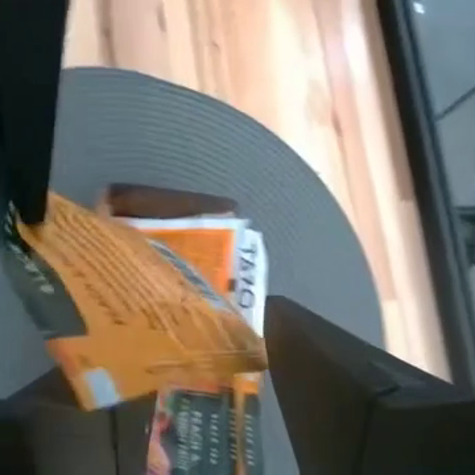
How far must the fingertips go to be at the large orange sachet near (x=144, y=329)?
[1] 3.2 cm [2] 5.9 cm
[1] 3.2 cm
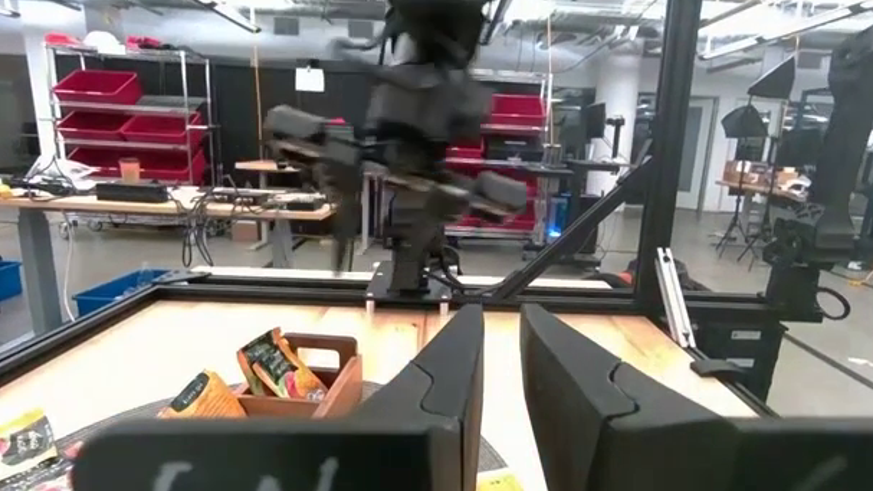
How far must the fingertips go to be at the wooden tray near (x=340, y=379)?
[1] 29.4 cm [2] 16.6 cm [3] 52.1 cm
[1] 29.4 cm
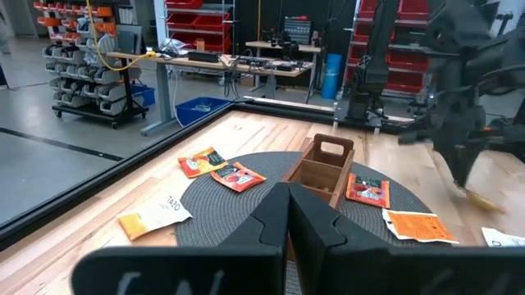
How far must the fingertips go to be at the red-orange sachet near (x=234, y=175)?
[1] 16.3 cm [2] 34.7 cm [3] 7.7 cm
[2] 34.7 cm
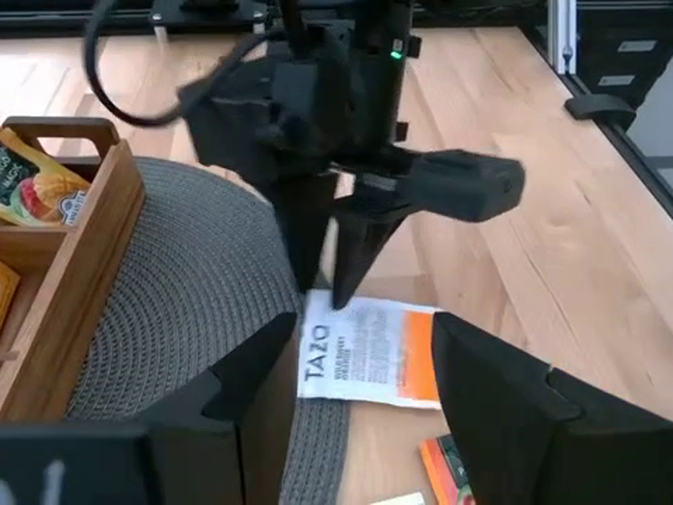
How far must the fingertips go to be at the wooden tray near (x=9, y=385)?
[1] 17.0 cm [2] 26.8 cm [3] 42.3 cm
[1] 17.0 cm
